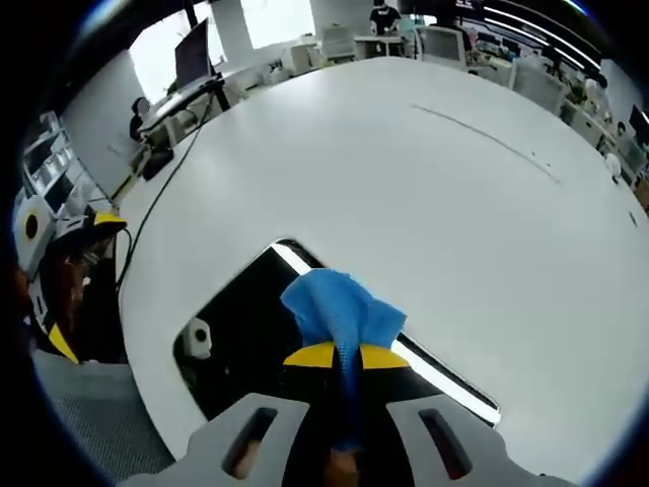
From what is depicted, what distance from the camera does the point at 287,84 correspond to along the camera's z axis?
0.50m

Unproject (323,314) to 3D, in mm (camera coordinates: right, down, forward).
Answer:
(-8, 37, 115)

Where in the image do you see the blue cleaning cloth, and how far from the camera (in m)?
(340, 309), 0.115 m

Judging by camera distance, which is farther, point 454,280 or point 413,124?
point 413,124

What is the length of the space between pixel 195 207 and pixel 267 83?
486.8cm

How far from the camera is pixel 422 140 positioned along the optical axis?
0.798 ft

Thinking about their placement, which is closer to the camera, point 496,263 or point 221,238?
point 496,263

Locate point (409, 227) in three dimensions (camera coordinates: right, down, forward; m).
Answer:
(0.061, -0.017, 0.174)

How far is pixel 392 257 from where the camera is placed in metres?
0.16

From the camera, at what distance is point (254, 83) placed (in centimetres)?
336.0

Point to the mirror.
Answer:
[243,335]

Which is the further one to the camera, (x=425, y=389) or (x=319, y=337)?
(x=319, y=337)

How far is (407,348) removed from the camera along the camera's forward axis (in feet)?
0.40

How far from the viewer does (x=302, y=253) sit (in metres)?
0.17

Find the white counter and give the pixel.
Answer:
(436, 203)

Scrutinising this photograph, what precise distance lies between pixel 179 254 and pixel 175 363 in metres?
0.12

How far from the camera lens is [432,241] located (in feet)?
0.54

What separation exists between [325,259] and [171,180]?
1.172 ft

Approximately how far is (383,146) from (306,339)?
23.0 centimetres

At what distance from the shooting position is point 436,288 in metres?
0.14
